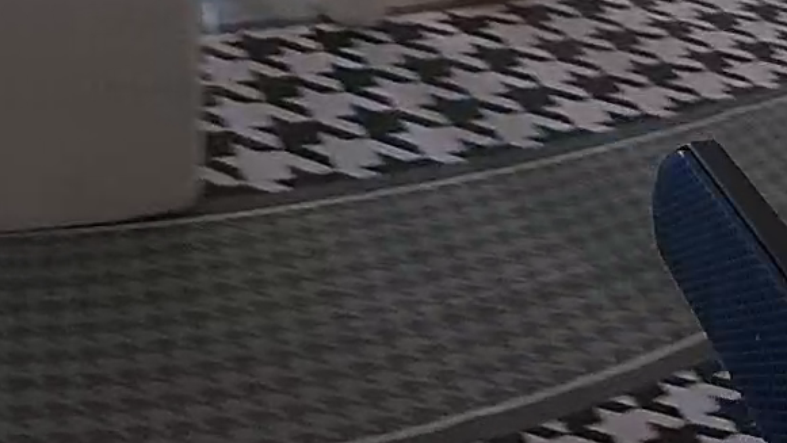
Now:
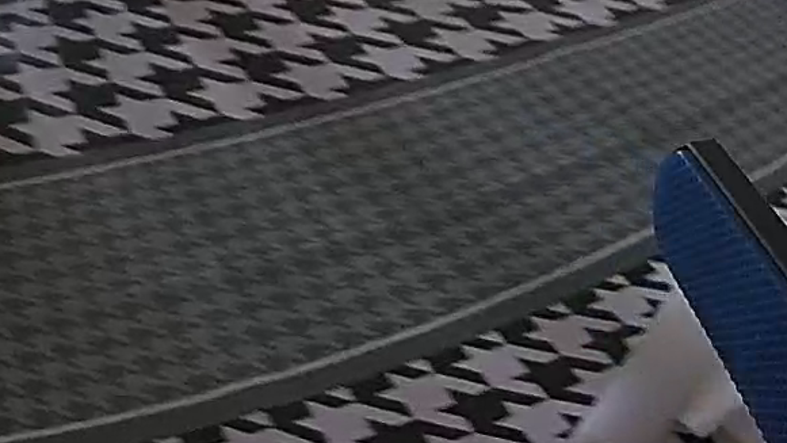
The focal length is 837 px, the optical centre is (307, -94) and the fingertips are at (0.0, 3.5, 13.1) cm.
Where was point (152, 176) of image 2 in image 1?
[362, 215]
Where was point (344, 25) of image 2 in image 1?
[534, 76]
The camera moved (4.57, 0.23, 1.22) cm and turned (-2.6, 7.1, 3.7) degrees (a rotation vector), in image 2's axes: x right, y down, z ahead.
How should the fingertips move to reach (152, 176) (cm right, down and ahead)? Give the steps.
Same point in image 1: (362, 215)
Lens distortion: too large to triangulate
Estimated depth ~ 28.2 cm
Right of the camera ~ -5.5 cm
Down from the camera ~ 9.6 cm
From the fingertips = (right, down, depth) - fingertips = (-5.5, 9.6, 28.2) - (0.0, 3.5, 13.1) = (-5.5, 6.1, 15.1) cm
Between the fingers? no
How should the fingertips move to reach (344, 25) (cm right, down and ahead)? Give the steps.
Same point in image 1: (534, 76)
Lens distortion: too large to triangulate
Estimated depth ~ 37.6 cm
Right of the camera = (x - centre x) * depth / focal length = (344 - 307) * 37.6 / 837 = 1.7 cm
Down from the camera = (y - centre y) * depth / focal length = (25 - (-94)) * 37.6 / 837 = 5.3 cm
From the fingertips = (right, down, depth) - fingertips = (1.7, 5.3, 37.6) - (0.0, 3.5, 13.1) = (1.7, 1.8, 24.5) cm
Between the fingers? no
